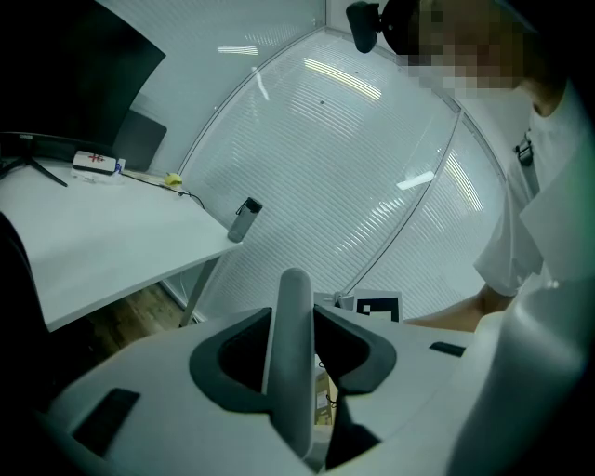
How far back from the lens is the white handle @ 290,363? Reply in plain English.
As far as I can tell, the white handle @ 290,363 is 7.0cm from the camera.
Depth to the point at 350,269, please. Reply in plain English.
As far as I can tell, the point at 350,269 is 66.1cm from the camera.
need distance the white handle @ 290,363 to the point at 402,226
Reply in plain English.
The direct distance between the white handle @ 290,363 and the point at 402,226 works out to 76.3cm.
